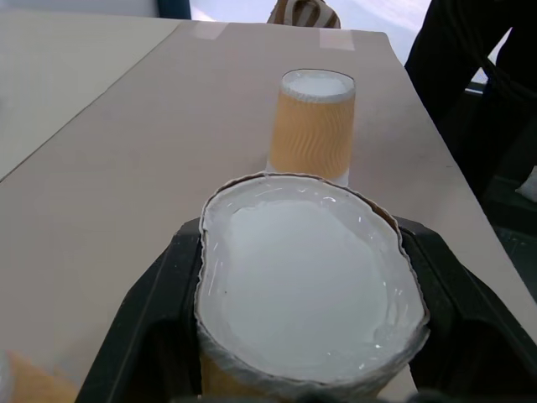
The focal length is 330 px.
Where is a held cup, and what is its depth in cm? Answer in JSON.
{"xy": [312, 126], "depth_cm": 19.9}
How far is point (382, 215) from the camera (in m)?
0.078
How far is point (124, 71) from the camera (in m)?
0.420
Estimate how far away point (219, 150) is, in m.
0.290
